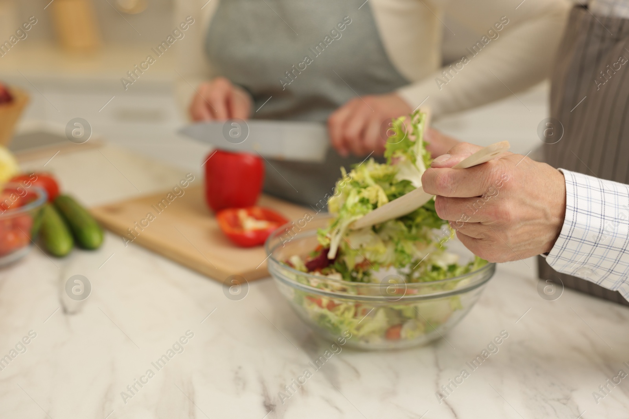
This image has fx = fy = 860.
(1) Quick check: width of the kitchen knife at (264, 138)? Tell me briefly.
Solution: Looks like 4.9 centimeters.
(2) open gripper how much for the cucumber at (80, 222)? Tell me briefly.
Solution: My estimate is 3.2 centimeters.
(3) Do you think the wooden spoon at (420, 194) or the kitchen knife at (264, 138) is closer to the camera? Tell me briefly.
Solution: The wooden spoon is nearer.
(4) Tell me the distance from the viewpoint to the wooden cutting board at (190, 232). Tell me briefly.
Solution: 116.2 centimeters or so.
